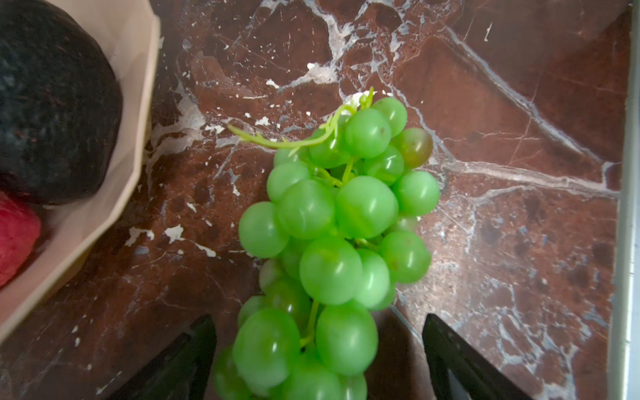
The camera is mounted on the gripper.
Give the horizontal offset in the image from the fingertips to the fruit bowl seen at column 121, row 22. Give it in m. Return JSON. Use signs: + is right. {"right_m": -0.107}
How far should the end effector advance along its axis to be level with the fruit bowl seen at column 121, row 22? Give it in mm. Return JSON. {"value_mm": 91}
